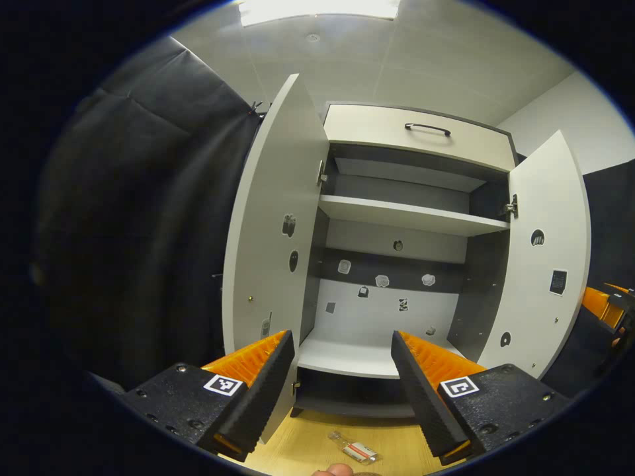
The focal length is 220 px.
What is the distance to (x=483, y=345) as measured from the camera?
32.8 centimetres

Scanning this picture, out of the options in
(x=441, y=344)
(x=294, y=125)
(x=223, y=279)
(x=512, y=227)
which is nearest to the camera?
(x=223, y=279)

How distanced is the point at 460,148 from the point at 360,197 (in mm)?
372

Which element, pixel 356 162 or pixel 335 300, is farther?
pixel 335 300

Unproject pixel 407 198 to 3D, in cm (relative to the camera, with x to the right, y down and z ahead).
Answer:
(29.6, -15.4, 64.9)

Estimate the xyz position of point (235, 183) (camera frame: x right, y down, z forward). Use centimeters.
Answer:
(-37.3, -27.3, 86.6)

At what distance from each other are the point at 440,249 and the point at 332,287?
1.265 feet

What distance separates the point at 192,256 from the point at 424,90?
186.4cm

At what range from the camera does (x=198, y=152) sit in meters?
0.61

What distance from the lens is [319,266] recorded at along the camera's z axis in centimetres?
63.6

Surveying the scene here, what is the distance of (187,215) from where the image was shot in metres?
0.62

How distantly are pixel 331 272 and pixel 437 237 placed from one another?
1.239 feet

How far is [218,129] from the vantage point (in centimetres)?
67.8

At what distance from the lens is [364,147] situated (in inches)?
18.06

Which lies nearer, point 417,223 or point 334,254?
point 417,223

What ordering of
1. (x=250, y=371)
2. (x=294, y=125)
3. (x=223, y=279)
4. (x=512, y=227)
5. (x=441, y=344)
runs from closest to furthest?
(x=250, y=371) → (x=223, y=279) → (x=294, y=125) → (x=512, y=227) → (x=441, y=344)

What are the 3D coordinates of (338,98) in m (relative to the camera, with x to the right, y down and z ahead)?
(0.143, -1.442, 1.529)

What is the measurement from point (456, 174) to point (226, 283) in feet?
2.01

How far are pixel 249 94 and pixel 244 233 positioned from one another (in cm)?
265.5

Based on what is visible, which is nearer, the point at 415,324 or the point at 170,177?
the point at 170,177

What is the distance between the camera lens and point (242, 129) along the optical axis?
82.8cm

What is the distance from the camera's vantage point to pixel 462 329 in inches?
18.54

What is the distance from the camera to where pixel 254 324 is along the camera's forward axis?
0.23 metres
